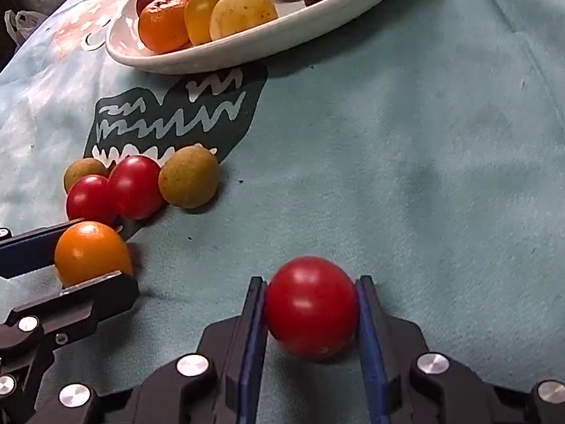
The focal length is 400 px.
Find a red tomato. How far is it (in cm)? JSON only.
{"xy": [310, 299], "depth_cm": 10.6}
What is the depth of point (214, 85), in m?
0.23
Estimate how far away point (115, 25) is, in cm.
27.5
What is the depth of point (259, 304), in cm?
10.5
